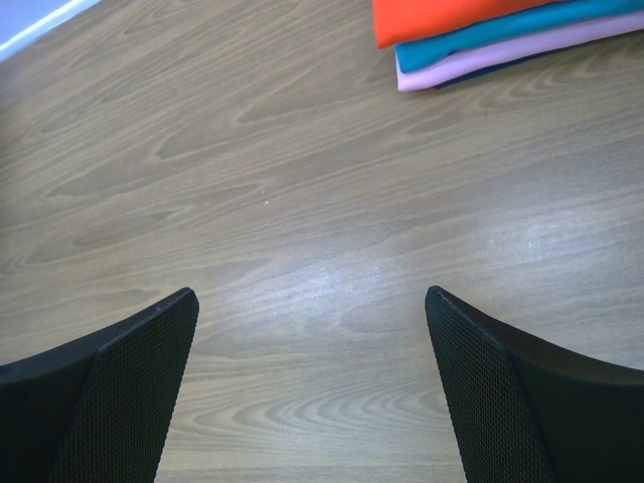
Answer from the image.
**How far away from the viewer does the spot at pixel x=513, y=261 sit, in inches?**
11.1 in

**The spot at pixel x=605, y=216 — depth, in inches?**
10.3 in

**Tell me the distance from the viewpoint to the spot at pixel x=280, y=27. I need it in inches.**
15.1 in

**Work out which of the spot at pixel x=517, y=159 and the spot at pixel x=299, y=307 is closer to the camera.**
The spot at pixel x=517, y=159

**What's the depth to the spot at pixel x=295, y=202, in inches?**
14.0 in

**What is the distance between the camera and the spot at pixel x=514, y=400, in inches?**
3.1 in

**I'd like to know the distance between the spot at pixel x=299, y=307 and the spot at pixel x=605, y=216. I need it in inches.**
9.3 in

